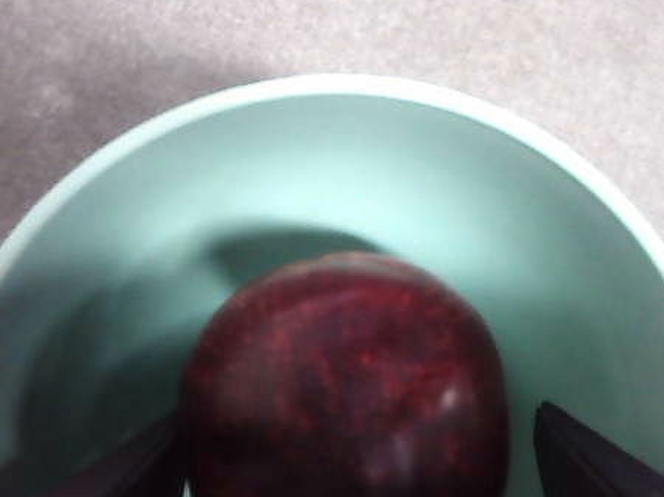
Does the camera see the plum at x=343, y=429 at a greater distance than the bowl at x=323, y=155? Answer yes or no. No.
The surface at x=37, y=151 — depth (centimetres)? Number only. 16.3
Find the depth of the surface at x=397, y=70. Report lengths in centimetres. Number only. 16.9
Next, the distance between the bowl at x=323, y=155 and the plum at x=343, y=429. Report lengths in centimetres. Number only. 5.9
